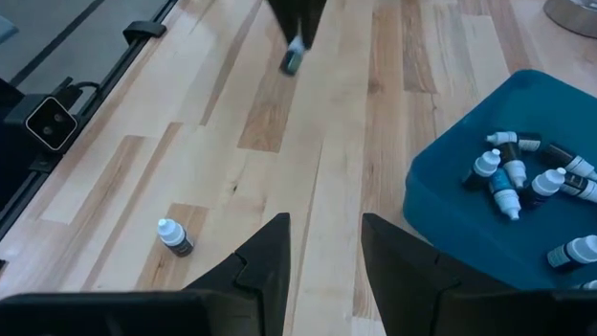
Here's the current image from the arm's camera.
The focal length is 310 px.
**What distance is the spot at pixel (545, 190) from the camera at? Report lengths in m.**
0.26

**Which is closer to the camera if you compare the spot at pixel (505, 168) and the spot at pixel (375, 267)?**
spot at pixel (375, 267)

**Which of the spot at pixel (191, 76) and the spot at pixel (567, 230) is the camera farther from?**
spot at pixel (191, 76)

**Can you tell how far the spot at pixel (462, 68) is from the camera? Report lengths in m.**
0.40

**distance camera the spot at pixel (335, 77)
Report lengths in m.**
0.40

